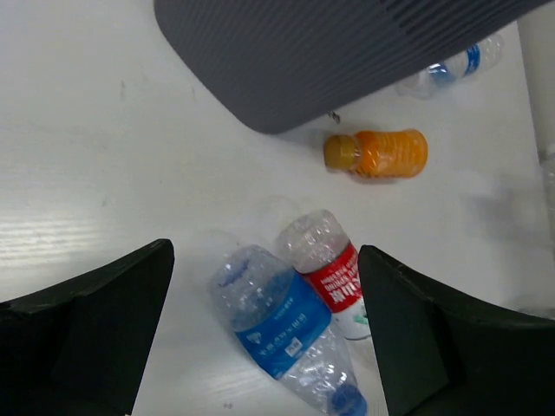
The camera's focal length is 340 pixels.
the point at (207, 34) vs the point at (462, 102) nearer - the point at (207, 34)
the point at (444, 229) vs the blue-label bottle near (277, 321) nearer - the blue-label bottle near (277, 321)
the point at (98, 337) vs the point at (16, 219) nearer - the point at (98, 337)
